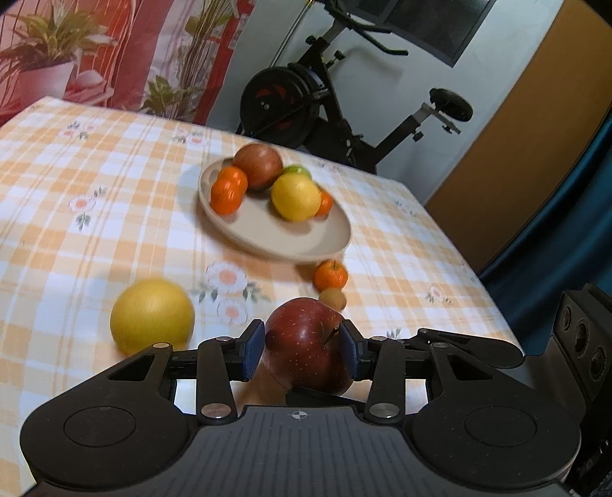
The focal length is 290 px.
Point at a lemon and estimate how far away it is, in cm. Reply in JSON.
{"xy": [295, 197], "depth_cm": 31.9}
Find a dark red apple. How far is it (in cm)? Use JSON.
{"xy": [302, 340], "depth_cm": 14.6}
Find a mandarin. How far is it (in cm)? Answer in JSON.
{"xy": [330, 275], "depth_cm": 28.6}
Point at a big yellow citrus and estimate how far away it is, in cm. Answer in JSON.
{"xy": [152, 319], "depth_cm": 14.8}
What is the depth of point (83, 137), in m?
0.294
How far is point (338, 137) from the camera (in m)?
1.229
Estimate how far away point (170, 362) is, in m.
0.087
